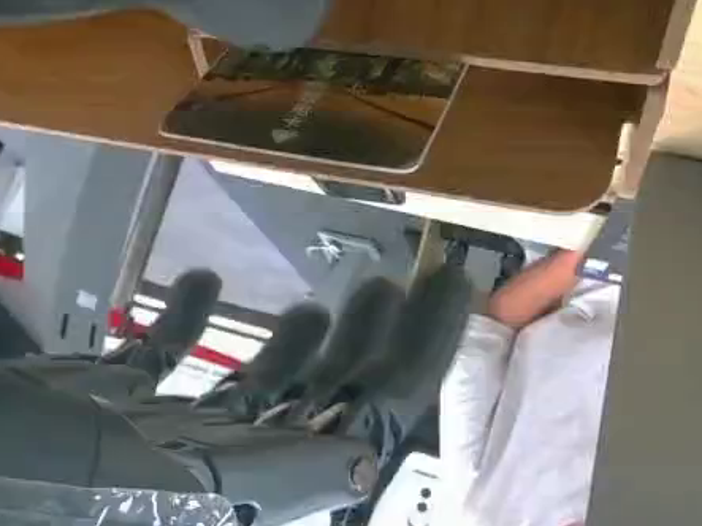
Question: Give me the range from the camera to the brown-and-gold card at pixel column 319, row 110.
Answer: 0.136 meters

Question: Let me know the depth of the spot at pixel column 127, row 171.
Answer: 1.464 meters

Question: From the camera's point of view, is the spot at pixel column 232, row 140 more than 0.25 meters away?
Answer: no

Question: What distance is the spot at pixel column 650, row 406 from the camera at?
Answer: 0.318 meters

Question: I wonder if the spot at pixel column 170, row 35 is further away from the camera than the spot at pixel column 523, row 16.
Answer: yes

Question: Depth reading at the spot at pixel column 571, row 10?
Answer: 0.139 meters

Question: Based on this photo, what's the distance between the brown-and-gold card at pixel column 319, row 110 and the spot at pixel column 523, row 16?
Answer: 0.046 meters

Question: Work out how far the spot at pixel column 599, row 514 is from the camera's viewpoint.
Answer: 0.292 meters

